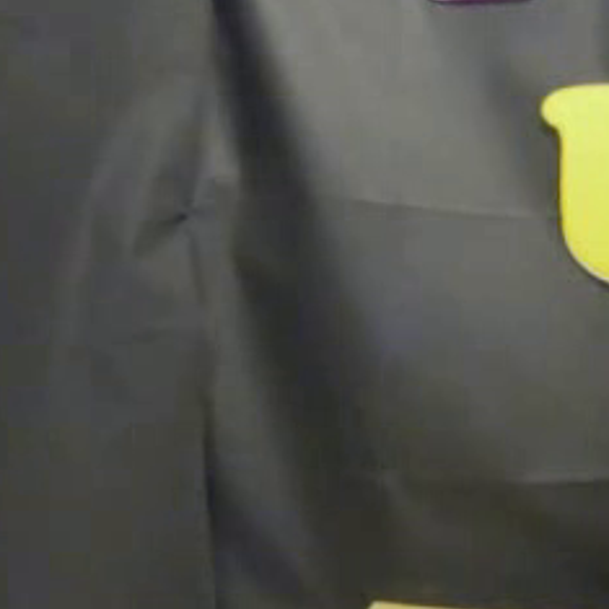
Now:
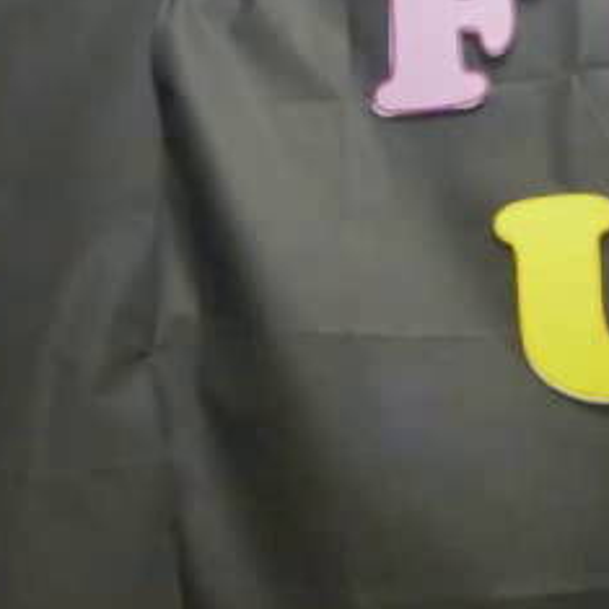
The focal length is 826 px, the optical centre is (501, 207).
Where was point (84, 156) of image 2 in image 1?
[138, 19]
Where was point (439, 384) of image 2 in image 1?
[478, 262]
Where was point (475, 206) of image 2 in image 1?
[522, 90]
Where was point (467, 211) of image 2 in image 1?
[514, 94]
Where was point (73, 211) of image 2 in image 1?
[124, 72]
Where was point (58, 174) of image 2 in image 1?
[112, 35]
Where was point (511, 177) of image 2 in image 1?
[559, 65]
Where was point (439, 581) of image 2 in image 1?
[465, 459]
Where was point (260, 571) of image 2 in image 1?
[285, 451]
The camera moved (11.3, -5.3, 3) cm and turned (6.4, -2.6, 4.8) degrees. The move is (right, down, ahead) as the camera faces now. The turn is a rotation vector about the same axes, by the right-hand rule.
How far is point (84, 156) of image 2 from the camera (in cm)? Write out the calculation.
Match in image 1: (138, 19)
Lens distortion: too large to triangulate
Depth ≈ 104.5 cm
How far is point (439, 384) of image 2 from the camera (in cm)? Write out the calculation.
Match in image 1: (478, 262)
Lens distortion: too large to triangulate
Depth ≈ 103.2 cm
